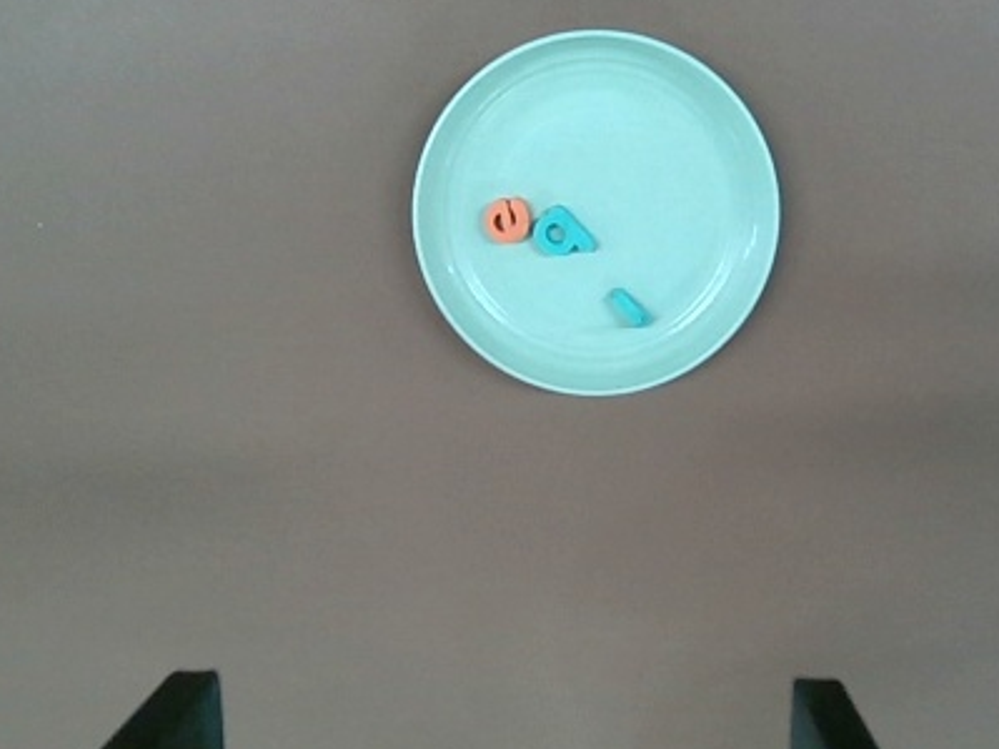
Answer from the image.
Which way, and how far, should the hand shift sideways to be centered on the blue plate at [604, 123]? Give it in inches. right: 1.1
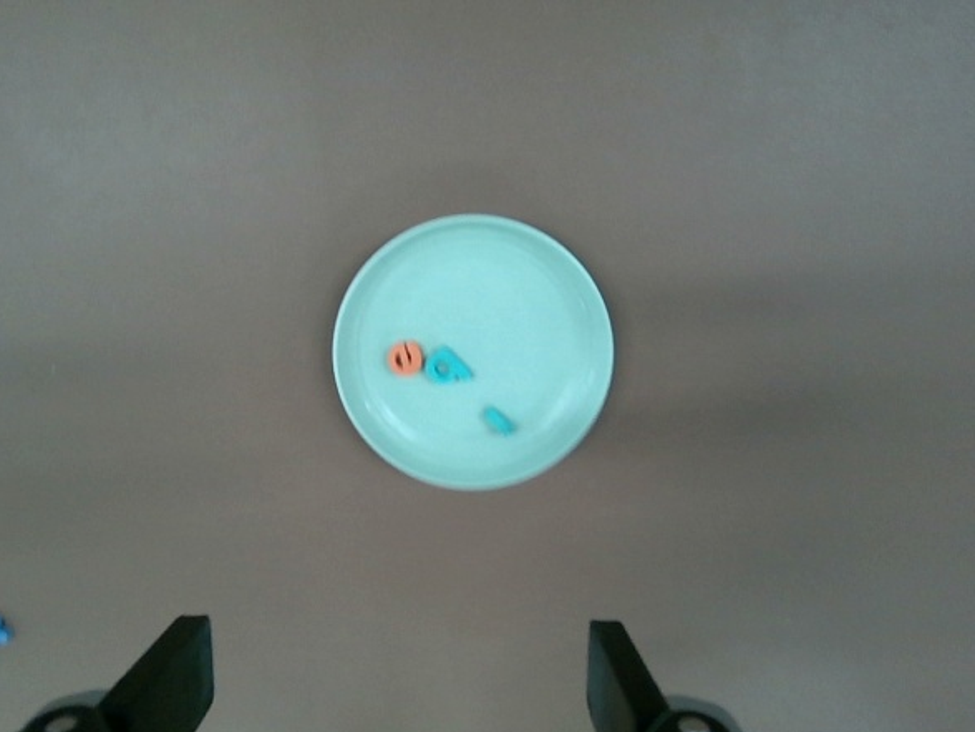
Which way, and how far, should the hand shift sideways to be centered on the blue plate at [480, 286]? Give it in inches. right: 1.4
